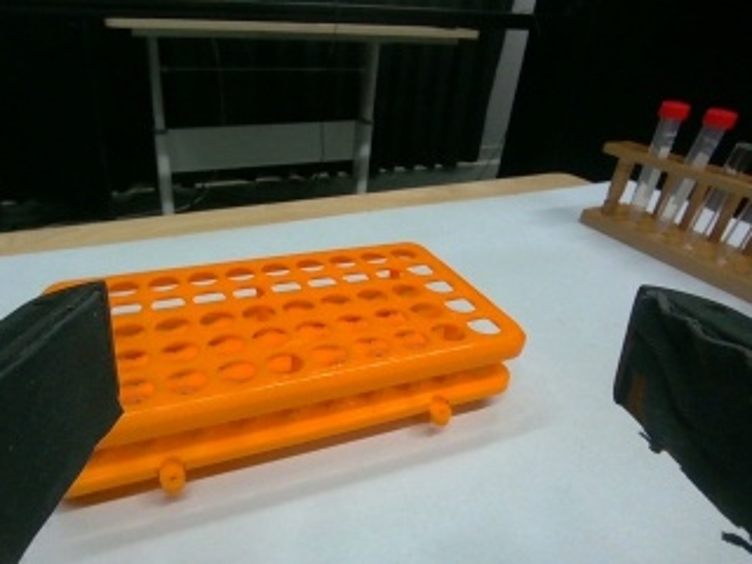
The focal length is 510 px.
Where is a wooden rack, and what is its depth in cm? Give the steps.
Location: (750, 276)
Endpoints: (693, 273), (738, 175)
Span in the image = √((738 - 693)² + (273 - 175)²) = 108 px
True span ≈ 8.7 cm
Depth = focal length · true span / span in the image = 510 · 8.7 / 108 = 41.1 cm
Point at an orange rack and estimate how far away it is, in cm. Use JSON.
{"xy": [285, 351], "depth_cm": 24.8}
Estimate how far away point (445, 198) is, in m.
0.648
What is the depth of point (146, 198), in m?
2.128
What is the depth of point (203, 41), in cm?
181.4
